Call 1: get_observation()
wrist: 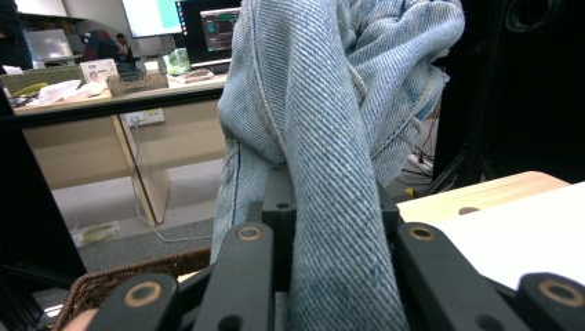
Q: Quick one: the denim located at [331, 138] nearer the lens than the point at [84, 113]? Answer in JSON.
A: {"estimate": true}
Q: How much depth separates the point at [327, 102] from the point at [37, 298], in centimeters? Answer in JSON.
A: {"estimate_cm": 120.8}
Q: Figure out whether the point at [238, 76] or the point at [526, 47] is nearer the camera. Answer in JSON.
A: {"estimate": "point at [238, 76]"}
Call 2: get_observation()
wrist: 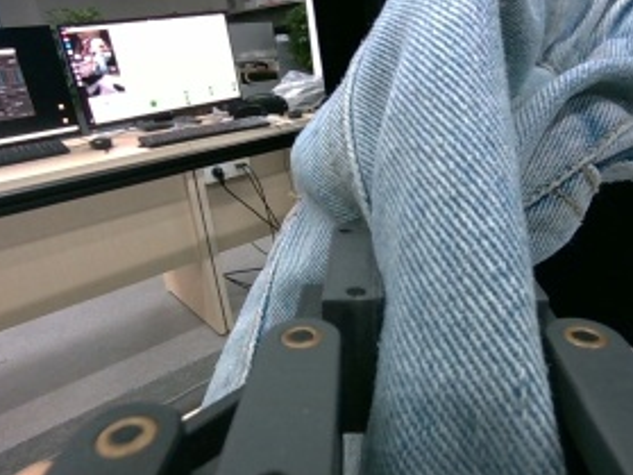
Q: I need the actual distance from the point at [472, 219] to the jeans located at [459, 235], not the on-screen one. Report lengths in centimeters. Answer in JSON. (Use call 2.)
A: {"estimate_cm": 0.3}
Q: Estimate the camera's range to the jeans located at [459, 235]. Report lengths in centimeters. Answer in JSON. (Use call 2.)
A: {"estimate_cm": 7.1}
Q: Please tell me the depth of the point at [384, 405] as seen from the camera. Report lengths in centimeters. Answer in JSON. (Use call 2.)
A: {"estimate_cm": 7.2}
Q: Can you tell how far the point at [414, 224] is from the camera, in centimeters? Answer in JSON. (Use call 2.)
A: {"estimate_cm": 7.4}
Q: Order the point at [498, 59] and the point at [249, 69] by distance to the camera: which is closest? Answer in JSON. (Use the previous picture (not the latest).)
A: {"estimate": "point at [249, 69]"}
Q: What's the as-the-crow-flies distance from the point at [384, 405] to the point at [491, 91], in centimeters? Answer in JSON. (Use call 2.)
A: {"estimate_cm": 5.1}
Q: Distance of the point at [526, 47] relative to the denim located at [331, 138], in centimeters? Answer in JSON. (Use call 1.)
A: {"estimate_cm": 148.5}
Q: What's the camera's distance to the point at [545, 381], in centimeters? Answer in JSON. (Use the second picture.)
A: {"estimate_cm": 6.6}
